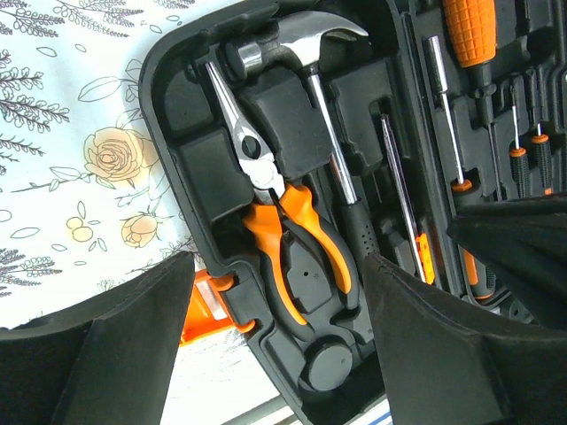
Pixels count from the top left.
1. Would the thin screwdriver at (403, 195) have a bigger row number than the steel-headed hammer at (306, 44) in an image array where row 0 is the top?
yes
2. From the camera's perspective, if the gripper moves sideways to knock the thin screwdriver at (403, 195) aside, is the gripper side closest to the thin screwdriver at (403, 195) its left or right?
right
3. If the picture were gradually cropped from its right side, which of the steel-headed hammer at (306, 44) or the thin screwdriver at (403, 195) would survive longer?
the steel-headed hammer
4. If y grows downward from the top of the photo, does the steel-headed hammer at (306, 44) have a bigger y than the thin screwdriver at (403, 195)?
no
